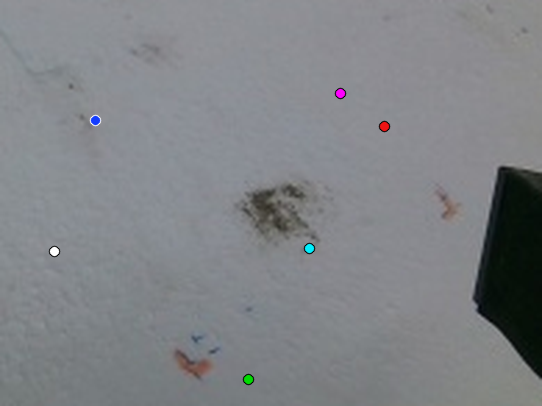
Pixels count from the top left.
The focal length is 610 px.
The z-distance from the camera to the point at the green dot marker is 14.9 centimeters.
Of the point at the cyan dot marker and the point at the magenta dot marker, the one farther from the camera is the point at the magenta dot marker.
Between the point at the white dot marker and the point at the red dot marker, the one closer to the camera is the point at the white dot marker.
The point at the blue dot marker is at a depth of 18.0 centimeters.
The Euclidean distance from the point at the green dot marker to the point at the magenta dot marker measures 11.3 centimeters.
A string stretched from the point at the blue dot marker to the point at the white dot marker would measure 4.8 centimeters.
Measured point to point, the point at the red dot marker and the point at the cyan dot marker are 6.3 centimeters apart.
